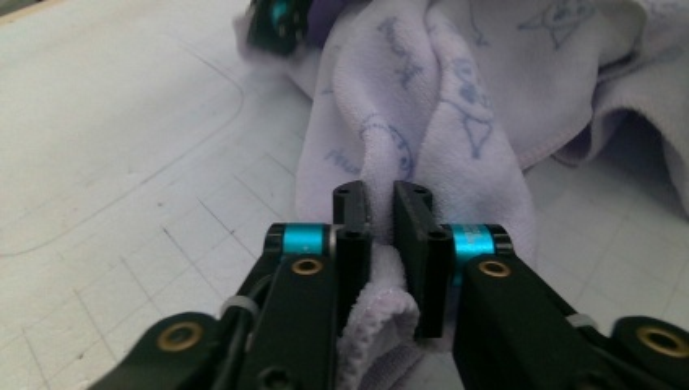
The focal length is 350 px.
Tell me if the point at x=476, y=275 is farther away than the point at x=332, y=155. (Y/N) N.
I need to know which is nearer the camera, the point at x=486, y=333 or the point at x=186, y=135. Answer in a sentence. The closer one is the point at x=486, y=333.
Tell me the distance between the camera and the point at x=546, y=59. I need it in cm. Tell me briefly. 14.5 cm, roughly.
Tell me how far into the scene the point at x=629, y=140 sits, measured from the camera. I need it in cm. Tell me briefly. 17.4 cm, roughly.
